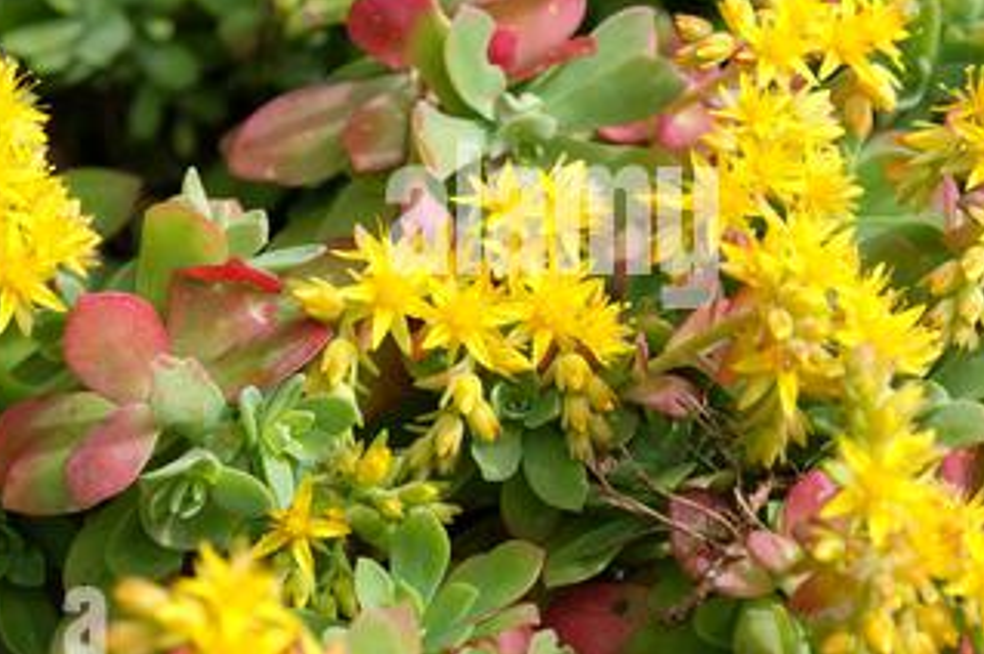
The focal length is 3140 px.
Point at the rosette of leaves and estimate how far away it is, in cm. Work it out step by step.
Pixel: (467, 84)
Opposite edges: (226, 140), (658, 41)
Span in the image = sqrt((658 - 226)^2 + (140 - 41)^2) = 443 px
Actual span: about 6.1 cm
Depth = focal length * actual span / span in the image = 3140 * 6.1 / 443 = 43.2 cm
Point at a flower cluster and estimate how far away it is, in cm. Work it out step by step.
Pixel: (485, 306)
Opposite edges: (306, 306), (621, 303)
Span in the image = sqrt((621 - 306)^2 + (306 - 303)^2) = 315 px
Actual span: about 3.9 cm
Depth = focal length * actual span / span in the image = 3140 * 3.9 / 315 = 38.9 cm
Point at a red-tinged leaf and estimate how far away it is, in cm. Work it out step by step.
Pixel: (300, 134)
Opposite edges: (229, 171), (402, 81)
Span in the image = sqrt((402 - 229)^2 + (171 - 81)^2) = 195 px
Actual span: about 2.7 cm
Depth = focal length * actual span / span in the image = 3140 * 2.7 / 195 = 43.5 cm
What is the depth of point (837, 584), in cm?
36.2
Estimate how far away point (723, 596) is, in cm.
38.4
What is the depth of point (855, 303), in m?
0.378
